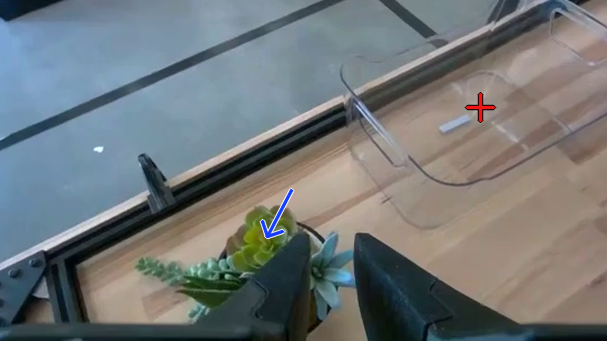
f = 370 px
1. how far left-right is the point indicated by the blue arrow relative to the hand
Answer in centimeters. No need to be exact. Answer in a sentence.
Seen from the wrist camera, the point indicated by the blue arrow is offset from the fingertips by 4 centimetres left.
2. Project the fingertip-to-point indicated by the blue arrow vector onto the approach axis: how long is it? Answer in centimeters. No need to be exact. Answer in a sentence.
The remaining forward travel before the fingers are even with the point indicated by the blue arrow is 16 centimetres.
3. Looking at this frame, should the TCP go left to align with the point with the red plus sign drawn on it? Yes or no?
No
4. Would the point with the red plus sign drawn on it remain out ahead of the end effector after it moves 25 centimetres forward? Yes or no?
Yes
